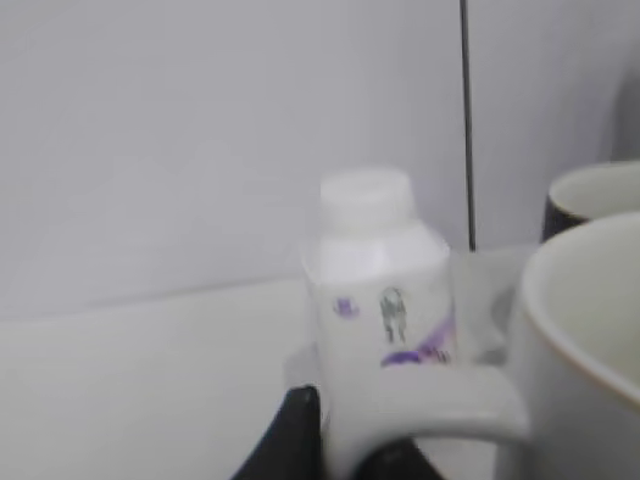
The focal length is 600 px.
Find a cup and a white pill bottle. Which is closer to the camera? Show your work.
Cup: pixel (608, 189), depth ≈ 30.1 cm
White pill bottle: pixel (376, 262), depth ≈ 21.9 cm
Depths: 21.9 < 30.1
Answer: white pill bottle
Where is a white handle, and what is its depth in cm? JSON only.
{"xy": [376, 423], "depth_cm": 8.8}
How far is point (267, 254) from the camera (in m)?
0.423
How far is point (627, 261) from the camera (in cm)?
11.7
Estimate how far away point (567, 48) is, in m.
0.379
